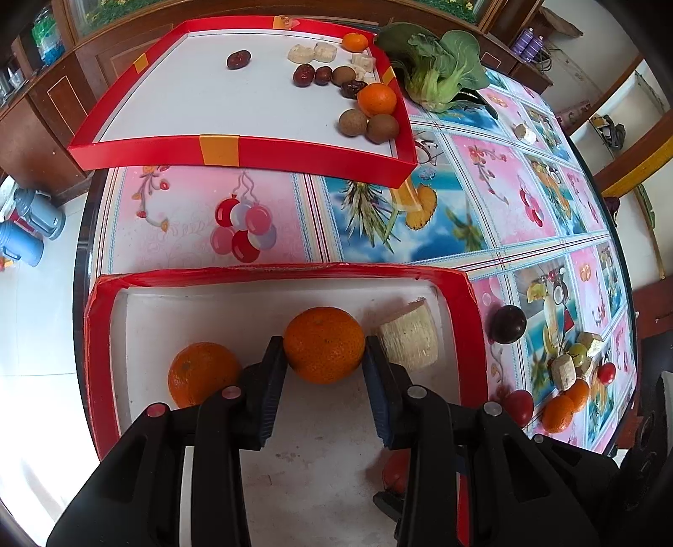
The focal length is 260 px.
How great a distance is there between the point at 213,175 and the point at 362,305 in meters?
0.130

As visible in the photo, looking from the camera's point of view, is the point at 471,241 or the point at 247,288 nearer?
the point at 247,288

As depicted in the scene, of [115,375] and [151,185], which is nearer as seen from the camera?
[115,375]

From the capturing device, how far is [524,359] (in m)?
0.161

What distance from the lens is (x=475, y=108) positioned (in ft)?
0.823

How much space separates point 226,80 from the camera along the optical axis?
0.178 meters

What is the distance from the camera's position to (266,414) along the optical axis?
7.0 cm

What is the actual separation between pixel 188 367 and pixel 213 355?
1.2 cm

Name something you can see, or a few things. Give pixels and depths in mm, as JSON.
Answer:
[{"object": "pale cut chunk", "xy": [410, 337], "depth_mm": 111}, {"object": "patterned tablecloth", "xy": [181, 227], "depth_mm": 141}]

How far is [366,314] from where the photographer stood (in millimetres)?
143

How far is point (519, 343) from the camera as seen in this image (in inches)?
6.44

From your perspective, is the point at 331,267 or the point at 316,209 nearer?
the point at 331,267

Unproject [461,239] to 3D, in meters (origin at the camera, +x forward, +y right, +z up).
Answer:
(0.177, 0.105, 0.028)

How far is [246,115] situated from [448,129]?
0.655 feet

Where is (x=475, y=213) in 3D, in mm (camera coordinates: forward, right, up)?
(188, 128, 53)

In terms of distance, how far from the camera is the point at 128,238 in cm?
12.9

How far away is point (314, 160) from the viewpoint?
153mm

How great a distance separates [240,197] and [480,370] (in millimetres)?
182
